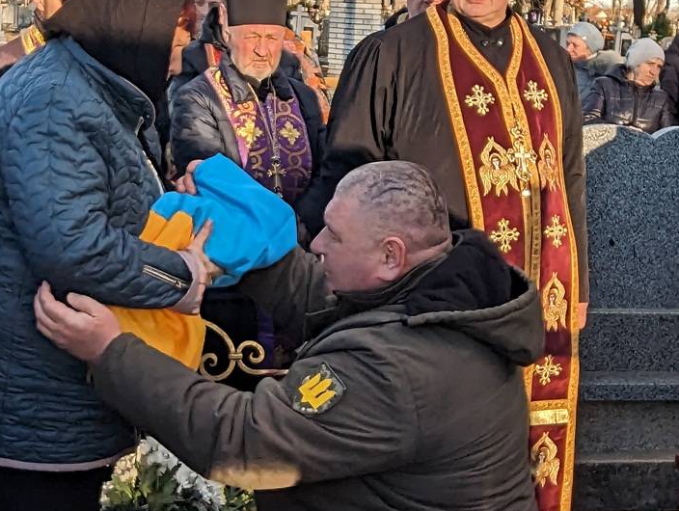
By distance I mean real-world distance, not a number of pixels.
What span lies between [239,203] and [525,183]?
1422mm

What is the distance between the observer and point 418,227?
227 centimetres

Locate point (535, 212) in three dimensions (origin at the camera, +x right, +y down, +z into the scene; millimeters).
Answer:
(629, -138, 3853)

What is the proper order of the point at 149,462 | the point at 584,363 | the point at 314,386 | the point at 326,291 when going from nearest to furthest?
the point at 314,386 → the point at 326,291 → the point at 149,462 → the point at 584,363

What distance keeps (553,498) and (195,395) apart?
6.72 feet

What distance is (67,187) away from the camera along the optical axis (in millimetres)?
2283

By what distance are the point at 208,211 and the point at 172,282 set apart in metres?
0.27

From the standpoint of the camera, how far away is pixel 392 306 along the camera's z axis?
2.27 m

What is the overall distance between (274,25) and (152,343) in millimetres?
2437

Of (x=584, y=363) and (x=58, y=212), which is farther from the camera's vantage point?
(x=584, y=363)

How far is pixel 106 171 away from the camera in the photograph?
7.87 ft

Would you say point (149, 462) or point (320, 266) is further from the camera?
point (149, 462)

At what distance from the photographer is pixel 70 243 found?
2.27 m

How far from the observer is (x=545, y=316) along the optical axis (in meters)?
3.89

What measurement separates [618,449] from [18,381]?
2.78 meters

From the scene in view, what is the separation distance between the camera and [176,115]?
4.45 m

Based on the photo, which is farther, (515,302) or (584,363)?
(584,363)

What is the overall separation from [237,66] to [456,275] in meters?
2.58

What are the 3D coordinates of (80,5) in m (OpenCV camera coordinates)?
(-0.53, -0.51, 2.42)

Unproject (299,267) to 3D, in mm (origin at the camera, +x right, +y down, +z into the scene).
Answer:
(-99, 30, 2945)

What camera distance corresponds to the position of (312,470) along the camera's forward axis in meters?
2.19

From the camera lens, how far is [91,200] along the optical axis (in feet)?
7.60

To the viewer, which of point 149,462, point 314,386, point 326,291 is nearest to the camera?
point 314,386
